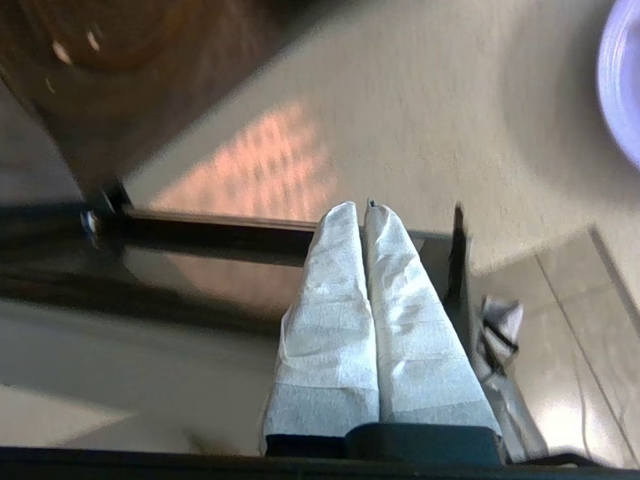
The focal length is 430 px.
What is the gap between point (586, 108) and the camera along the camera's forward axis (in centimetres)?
32.1

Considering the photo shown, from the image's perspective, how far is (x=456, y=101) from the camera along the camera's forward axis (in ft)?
1.13

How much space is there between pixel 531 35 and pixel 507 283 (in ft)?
0.64

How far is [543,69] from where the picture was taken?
1.056 feet

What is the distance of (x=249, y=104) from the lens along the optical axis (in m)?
0.39

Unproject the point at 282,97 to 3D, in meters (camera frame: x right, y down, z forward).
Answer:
(-0.034, -0.128, 0.384)

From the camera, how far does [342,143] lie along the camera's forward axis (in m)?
0.38

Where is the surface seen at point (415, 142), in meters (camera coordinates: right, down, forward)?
(0.080, -0.082, 0.359)

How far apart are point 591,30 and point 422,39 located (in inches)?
4.75

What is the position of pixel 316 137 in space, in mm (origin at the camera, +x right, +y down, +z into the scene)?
(-3, -91, 382)

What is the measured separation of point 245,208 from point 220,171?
0.143ft

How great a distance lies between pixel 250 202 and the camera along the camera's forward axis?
0.41m

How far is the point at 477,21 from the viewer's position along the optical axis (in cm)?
32.8

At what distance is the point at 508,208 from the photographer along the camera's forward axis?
0.35m

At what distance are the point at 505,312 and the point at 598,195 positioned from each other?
0.12m

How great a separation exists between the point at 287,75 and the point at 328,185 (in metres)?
0.10

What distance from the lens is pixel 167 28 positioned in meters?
0.35

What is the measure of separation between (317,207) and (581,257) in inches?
8.83
